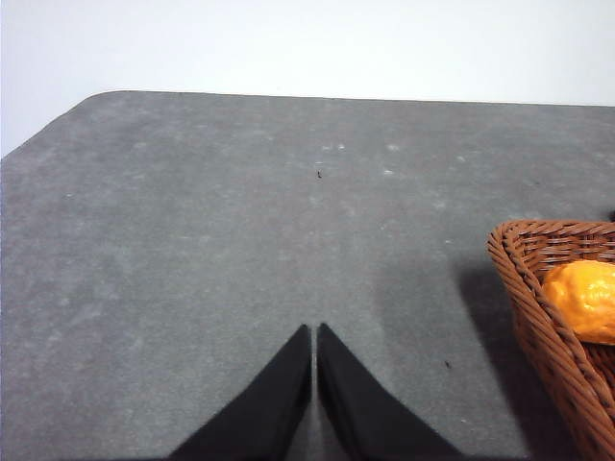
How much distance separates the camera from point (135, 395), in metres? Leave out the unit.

0.242

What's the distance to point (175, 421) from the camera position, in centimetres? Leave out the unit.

23.0

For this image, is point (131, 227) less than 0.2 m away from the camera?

No

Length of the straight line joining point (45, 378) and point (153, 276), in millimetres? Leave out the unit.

98

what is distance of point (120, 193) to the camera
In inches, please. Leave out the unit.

16.8

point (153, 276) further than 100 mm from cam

Yes

